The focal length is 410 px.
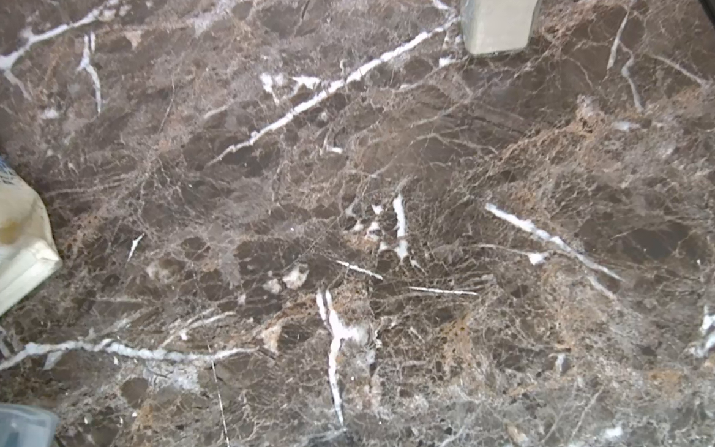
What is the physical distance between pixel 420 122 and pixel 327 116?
0.207 ft

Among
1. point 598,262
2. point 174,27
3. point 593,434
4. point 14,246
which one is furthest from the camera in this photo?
point 174,27

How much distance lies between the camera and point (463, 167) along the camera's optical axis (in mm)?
258

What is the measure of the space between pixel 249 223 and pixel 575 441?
0.725 ft

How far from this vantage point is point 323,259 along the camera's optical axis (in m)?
0.254

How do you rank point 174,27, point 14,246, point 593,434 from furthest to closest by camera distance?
point 174,27 → point 14,246 → point 593,434

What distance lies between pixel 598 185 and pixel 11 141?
0.405 m

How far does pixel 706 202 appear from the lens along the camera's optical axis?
0.227 metres

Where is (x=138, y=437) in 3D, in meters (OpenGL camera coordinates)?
(-0.124, -0.114, -0.239)

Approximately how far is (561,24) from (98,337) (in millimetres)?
355

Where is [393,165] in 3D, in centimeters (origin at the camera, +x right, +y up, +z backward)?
(2.5, 3.4, -26.6)

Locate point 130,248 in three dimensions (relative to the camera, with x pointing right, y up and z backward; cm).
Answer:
(-14.5, -1.6, -27.7)

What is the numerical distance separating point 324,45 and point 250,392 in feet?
0.730

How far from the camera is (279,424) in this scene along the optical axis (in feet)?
0.751

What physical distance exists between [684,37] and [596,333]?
196 mm

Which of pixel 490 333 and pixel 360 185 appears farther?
pixel 360 185

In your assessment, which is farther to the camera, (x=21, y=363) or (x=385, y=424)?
(x=21, y=363)

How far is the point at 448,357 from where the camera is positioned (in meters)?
0.225

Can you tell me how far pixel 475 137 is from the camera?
0.863ft

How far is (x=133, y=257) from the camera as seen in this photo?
0.901 feet

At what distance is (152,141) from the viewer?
30.0 cm

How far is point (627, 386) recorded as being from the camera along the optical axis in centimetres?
20.6
